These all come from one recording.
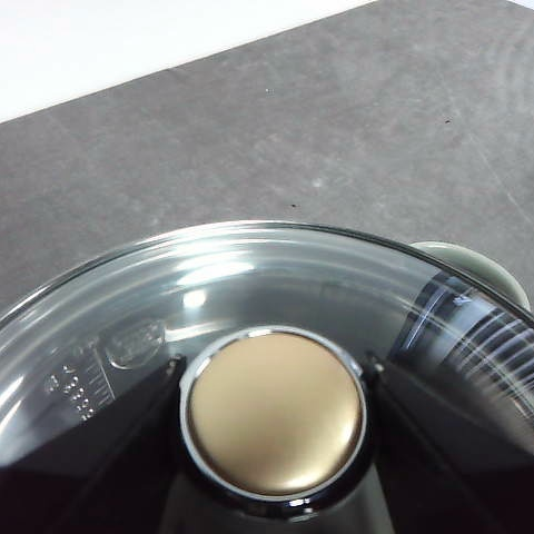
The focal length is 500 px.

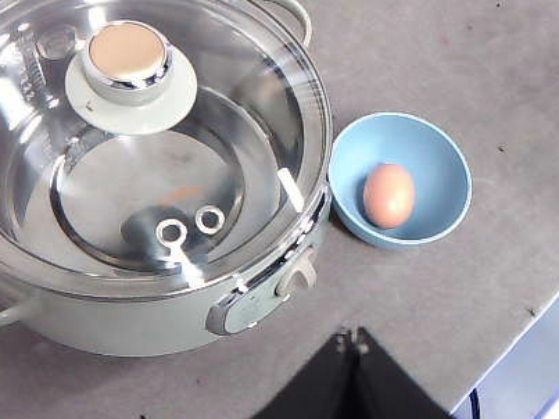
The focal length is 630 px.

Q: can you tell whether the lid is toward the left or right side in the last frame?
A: left
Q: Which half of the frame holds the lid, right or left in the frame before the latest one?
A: right
